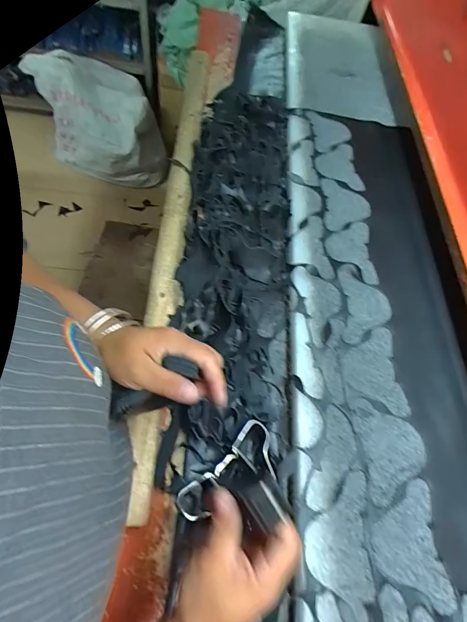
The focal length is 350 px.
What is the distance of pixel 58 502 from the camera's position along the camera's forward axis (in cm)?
22.5

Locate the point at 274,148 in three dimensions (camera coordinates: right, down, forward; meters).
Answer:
(0.090, -0.351, 0.766)

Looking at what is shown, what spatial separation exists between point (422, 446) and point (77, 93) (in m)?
1.68

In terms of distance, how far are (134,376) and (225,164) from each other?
1.662 feet

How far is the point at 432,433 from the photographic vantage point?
50.5 cm

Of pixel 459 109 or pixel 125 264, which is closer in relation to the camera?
pixel 459 109

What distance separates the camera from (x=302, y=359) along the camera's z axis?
52.9 cm

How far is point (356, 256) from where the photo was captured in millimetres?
624

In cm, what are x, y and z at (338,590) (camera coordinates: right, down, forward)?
(11.8, 31.5, 39.9)

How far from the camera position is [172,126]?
164.2cm

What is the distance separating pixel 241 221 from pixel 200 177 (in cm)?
11.5

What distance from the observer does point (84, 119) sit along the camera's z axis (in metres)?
1.48

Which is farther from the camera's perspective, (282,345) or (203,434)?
(282,345)

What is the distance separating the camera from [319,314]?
56.6cm

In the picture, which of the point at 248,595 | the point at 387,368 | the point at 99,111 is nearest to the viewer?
the point at 248,595

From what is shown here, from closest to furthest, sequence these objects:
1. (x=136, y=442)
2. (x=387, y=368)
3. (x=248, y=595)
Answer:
(x=248, y=595) < (x=136, y=442) < (x=387, y=368)

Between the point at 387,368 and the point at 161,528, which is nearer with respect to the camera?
the point at 161,528

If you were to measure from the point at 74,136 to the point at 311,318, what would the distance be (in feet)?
4.82

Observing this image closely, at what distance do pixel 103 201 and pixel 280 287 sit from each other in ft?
4.60

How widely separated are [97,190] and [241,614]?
1785 millimetres

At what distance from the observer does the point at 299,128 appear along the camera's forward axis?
0.78 metres

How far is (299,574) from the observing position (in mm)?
399

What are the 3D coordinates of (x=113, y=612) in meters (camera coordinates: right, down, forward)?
(-0.128, 0.321, 0.376)
